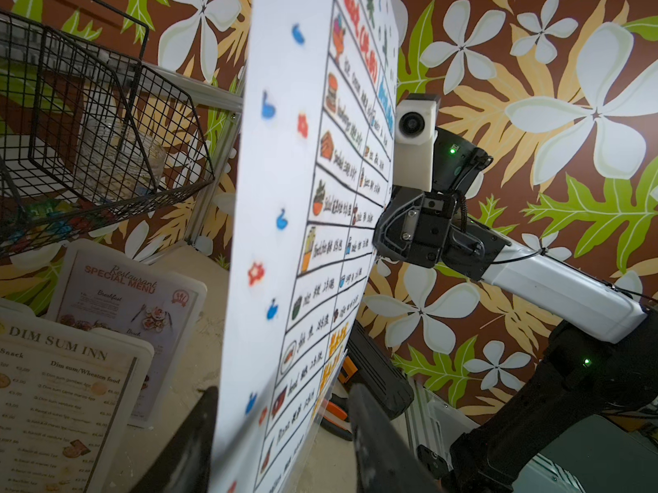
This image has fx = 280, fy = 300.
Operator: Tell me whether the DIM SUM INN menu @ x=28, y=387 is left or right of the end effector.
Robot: Left, I think.
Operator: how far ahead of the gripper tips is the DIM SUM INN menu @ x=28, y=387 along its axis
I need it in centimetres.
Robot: Close to 10.5 cm.
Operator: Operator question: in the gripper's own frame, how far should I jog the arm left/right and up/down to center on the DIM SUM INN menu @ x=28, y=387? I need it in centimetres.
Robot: It's 23.5 cm left and 13.3 cm down.
